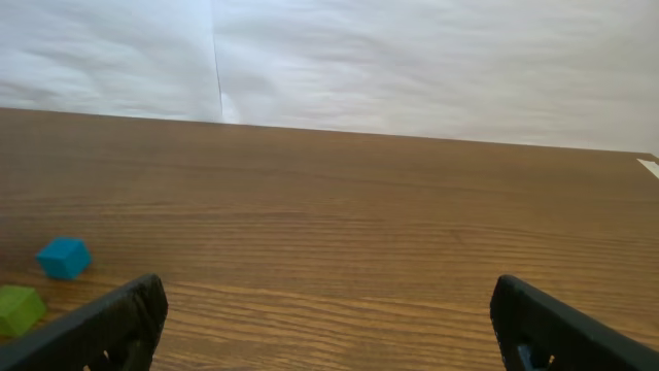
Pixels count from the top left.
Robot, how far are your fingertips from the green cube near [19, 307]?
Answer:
288 millimeters.
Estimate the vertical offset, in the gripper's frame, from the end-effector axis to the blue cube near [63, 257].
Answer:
Down 124 millimeters.
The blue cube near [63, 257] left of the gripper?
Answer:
Yes.
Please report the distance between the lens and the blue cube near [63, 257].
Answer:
303 millimeters.
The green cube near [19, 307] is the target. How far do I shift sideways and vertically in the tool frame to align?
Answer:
Left 237 millimeters, then down 126 millimeters.
